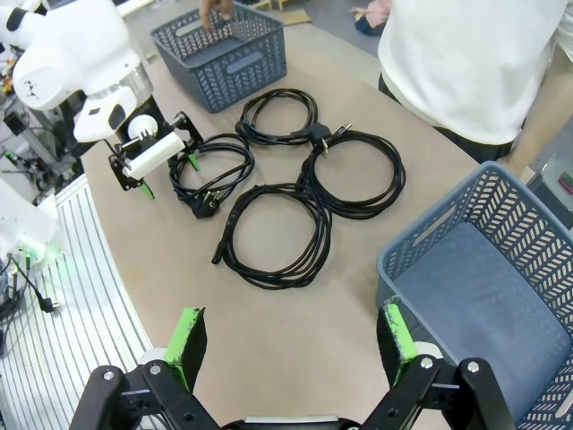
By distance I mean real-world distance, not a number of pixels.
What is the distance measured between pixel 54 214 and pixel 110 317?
0.390m

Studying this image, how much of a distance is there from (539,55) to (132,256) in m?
0.735

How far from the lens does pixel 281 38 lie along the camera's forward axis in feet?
1.940

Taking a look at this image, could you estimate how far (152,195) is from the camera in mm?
520

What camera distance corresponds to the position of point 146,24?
2048 mm

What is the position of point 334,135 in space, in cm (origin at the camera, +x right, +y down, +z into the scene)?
(8.2, -14.8, 53.9)

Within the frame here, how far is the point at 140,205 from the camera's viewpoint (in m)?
0.549

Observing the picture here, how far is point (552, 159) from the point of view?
3.246ft

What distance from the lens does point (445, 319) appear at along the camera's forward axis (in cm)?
37.9

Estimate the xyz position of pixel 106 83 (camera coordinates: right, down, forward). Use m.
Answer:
(-0.220, -0.169, 0.328)

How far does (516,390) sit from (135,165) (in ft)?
1.869

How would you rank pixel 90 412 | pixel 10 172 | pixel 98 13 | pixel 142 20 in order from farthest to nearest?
pixel 142 20 > pixel 10 172 > pixel 98 13 > pixel 90 412

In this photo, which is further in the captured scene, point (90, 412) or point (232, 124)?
point (232, 124)

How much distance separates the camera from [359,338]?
38.8cm

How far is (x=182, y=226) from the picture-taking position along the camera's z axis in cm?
51.2

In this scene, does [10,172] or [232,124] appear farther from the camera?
[10,172]

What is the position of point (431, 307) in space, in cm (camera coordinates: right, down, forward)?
(19.1, 11.3, 39.0)

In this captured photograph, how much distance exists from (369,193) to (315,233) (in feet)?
0.387

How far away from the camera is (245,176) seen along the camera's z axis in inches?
20.81

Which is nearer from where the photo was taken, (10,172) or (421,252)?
(421,252)

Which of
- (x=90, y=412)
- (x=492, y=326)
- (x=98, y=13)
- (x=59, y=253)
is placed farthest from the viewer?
(x=59, y=253)

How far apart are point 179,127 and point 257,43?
25.3cm

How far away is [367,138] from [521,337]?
40.4 centimetres
